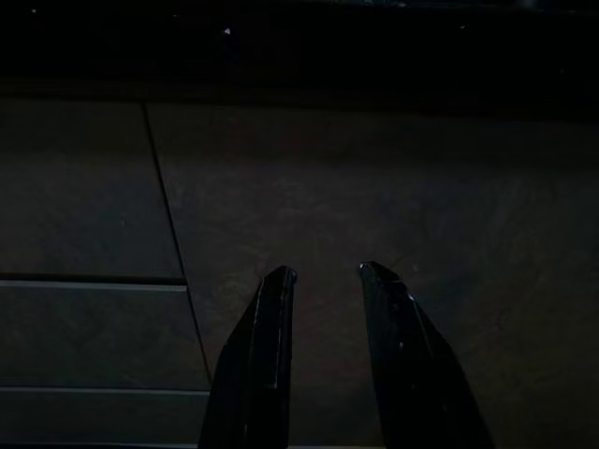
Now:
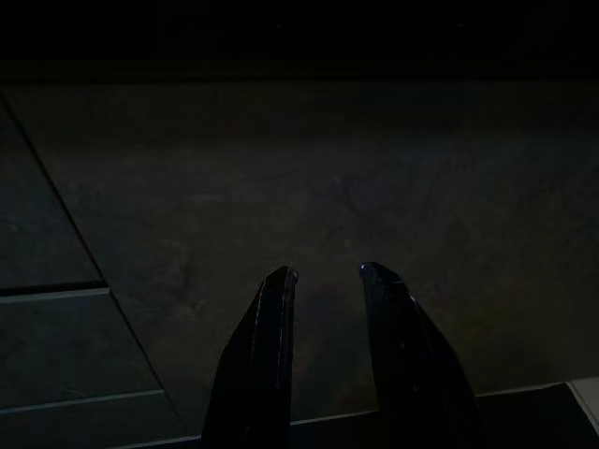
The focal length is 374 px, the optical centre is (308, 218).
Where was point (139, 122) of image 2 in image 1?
[248, 138]
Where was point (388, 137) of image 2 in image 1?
[471, 170]
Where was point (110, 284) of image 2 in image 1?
[189, 283]
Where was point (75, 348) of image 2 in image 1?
[145, 339]
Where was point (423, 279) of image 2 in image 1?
[486, 313]
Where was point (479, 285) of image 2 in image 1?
[544, 328]
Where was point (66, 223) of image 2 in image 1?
[165, 222]
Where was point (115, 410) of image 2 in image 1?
[166, 405]
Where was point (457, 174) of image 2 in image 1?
[534, 211]
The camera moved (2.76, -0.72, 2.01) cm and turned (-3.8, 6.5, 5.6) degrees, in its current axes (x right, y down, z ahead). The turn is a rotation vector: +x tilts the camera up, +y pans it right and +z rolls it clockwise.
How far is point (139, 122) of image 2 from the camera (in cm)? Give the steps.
Match in image 1: (248, 138)
Lens distortion: small
With the camera's turn undone = (248, 138) rotated by (3.8, -6.5, -5.6) degrees = (193, 118)
Disparity in x = 193 - 139 = 54 px
Pixels from centre = 193 - 308 = -115 px
Depth = (focal length * move right - pixels from centre * move ahead) / disparity = (374 * 2.76 - (-115) * 2.01) / 54 = (1032.24 - (-231.15)) / 54 = 1263.39 / 54 = 23.4 cm
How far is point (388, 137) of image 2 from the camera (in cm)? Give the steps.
Match in image 1: (471, 170)
Lens distortion: small
With the camera's turn undone = (471, 170) rotated by (3.8, -6.5, -5.6) degrees = (418, 134)
Disparity in x = 418 - 388 = 30 px
Pixels from centre = 418 - 308 = 110 px
Depth = (focal length * move right - pixels from centre * move ahead) / disparity = (374 * 2.76 - 110 * 2.01) / 30 = (1032.24 - 221.1) / 30 = 811.14 / 30 = 27.0 cm
